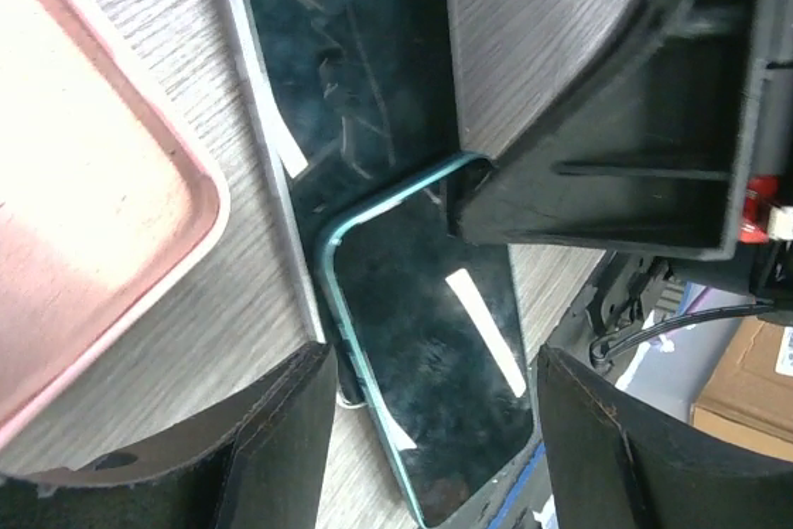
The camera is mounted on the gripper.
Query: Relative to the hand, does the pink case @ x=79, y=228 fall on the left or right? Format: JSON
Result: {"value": "left"}
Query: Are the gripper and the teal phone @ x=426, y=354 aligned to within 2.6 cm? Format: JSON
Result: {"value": false}
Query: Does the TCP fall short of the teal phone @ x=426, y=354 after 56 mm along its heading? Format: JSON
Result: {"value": false}
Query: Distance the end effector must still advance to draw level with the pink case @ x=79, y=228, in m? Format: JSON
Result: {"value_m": 0.005}
